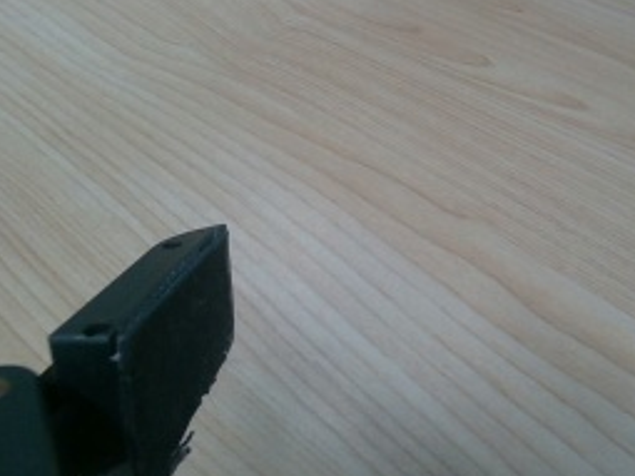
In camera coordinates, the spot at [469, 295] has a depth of sixteen centimetres.
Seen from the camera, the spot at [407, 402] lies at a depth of fourteen centimetres.
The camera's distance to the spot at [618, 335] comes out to fifteen centimetres.
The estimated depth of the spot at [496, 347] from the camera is fifteen centimetres.
